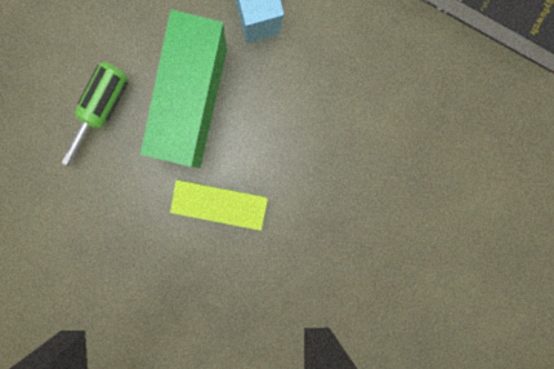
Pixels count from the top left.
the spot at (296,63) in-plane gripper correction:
5.7 cm right and 14.8 cm up
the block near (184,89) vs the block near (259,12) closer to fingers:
the block near (184,89)
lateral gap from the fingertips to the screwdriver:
10.6 cm left
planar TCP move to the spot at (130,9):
8.4 cm left and 19.3 cm up
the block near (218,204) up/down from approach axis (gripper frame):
2.9 cm up
